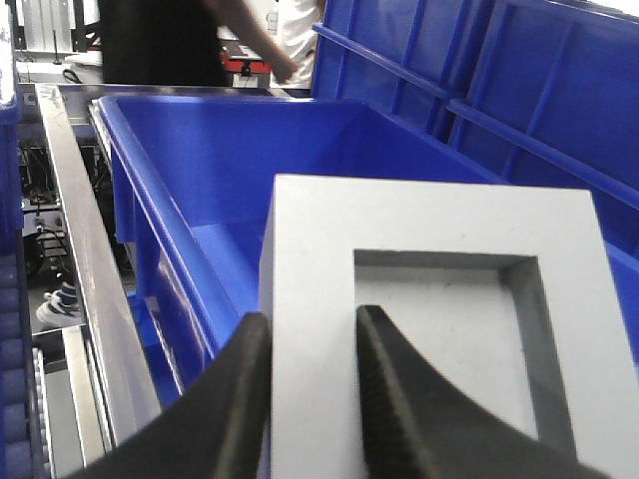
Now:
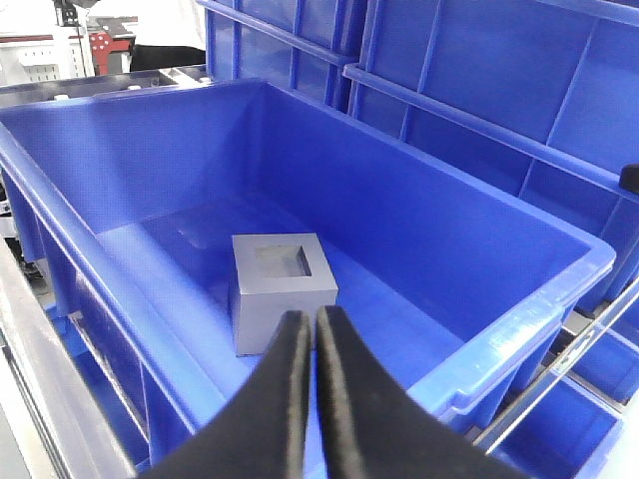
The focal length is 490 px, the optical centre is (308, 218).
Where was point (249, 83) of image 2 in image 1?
[349, 104]
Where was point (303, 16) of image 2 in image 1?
[414, 49]
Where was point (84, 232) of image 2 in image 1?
[174, 214]
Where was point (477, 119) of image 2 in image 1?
[591, 169]
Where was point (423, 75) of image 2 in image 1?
[535, 118]
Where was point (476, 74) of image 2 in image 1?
[596, 121]
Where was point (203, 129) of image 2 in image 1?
[299, 142]
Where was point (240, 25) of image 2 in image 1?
[349, 53]
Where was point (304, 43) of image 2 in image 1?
[411, 74]
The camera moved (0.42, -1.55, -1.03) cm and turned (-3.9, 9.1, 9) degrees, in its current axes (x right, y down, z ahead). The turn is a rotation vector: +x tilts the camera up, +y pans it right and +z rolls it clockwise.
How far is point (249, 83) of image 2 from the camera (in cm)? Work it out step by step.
Same point in image 1: (349, 104)
Lens distortion: small
With the camera's turn undone = (349, 104) rotated by (3.9, -9.1, -9) degrees = (250, 69)
Disparity in y = 69 - 83 = -14 px
Pixels from centre = 69 - 218 = -149 px
Depth = (focal length * move down - pixels from centre * move ahead) / disparity = (490 * (-1.55) - (-149) * (-1.03)) / (-14) = (-759.5 - 153.47) / (-14) = -912.97 / (-14) = 65.2 cm
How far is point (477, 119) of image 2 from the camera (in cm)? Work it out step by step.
Same point in image 1: (591, 169)
Lens distortion: small
With the camera's turn undone = (591, 169) rotated by (3.9, -9.1, -9) degrees = (485, 105)
Disparity in y = 105 - 119 = -14 px
Pixels from centre = 105 - 218 = -113 px
Depth = (focal length * move down - pixels from centre * move ahead) / disparity = (490 * (-1.55) - (-113) * (-1.03)) / (-14) = (-759.5 - 116.39) / (-14) = -875.89 / (-14) = 62.6 cm
